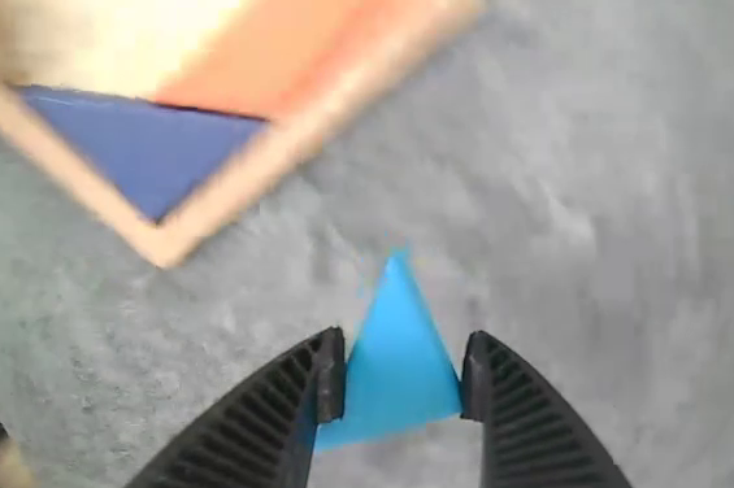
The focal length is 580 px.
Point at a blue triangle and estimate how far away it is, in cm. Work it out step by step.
Position in the image: (152, 149)
Endpoints: (127, 197), (143, 101)
Span in pixels = √((143 − 127)² + (197 − 101)²) = 97 px
True span ≈ 2.9 cm
Depth = focal length × true span ÷ span in pixels = 580 × 2.9 ÷ 97 = 17.3 cm
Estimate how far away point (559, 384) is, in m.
0.210
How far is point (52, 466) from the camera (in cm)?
22.2
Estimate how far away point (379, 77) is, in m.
0.159
